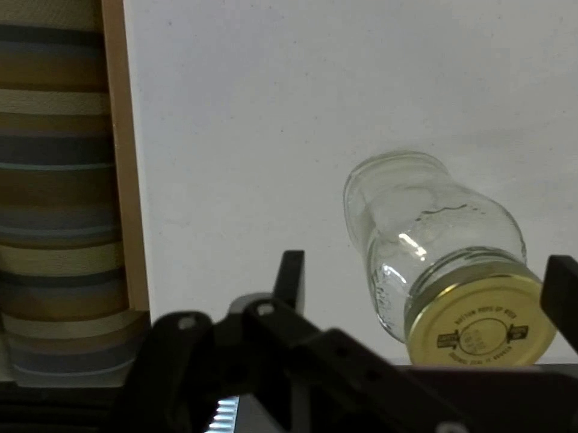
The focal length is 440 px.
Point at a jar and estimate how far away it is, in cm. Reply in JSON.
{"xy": [454, 286], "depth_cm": 17.6}
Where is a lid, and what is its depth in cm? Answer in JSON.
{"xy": [478, 323], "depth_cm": 18.4}
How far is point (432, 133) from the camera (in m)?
0.33
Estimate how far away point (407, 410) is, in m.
0.07
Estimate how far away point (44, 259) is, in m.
0.38
